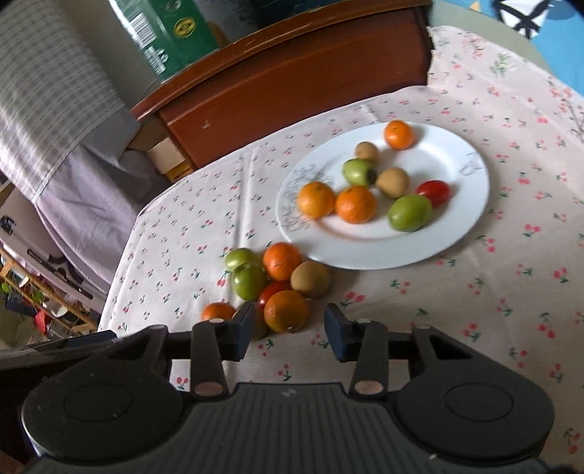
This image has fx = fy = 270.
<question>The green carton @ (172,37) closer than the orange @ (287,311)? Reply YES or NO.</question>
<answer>NO</answer>
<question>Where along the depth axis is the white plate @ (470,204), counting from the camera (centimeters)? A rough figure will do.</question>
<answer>18 cm</answer>
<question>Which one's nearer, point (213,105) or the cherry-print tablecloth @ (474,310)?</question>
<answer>the cherry-print tablecloth @ (474,310)</answer>
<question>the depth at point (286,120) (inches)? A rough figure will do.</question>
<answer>16 in</answer>
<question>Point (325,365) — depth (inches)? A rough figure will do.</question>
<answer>6 in</answer>
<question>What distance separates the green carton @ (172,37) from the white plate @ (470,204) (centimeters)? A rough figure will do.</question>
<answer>42 cm</answer>
